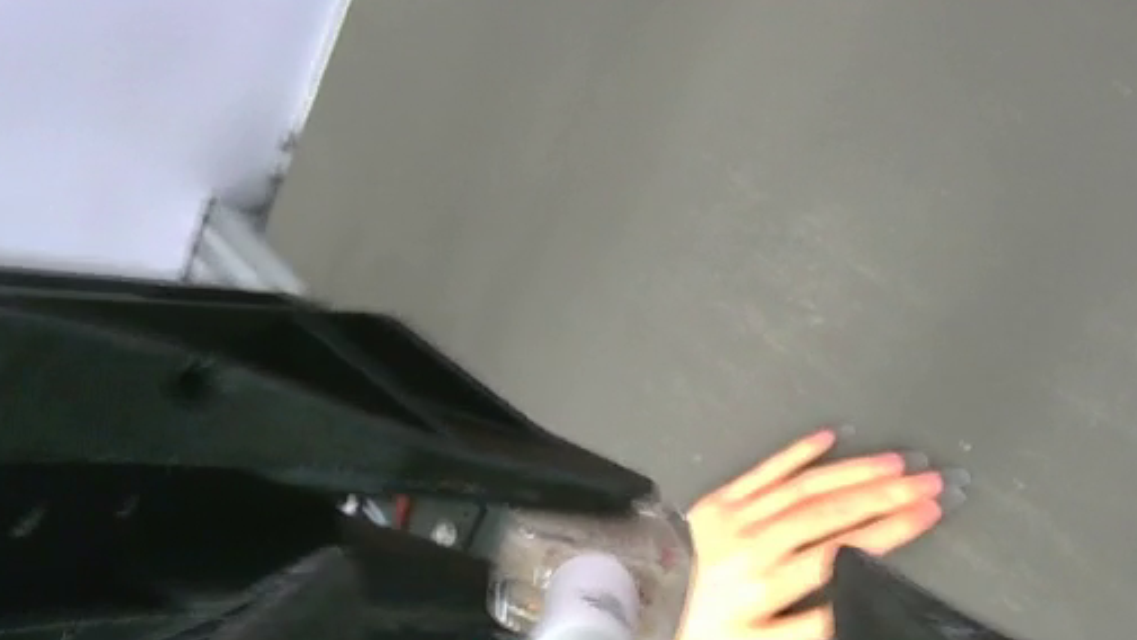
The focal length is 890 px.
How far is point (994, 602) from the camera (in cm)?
39.7
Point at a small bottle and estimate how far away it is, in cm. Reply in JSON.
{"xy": [595, 587], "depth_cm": 13.4}
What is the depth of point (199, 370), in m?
0.14
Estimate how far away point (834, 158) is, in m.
0.44
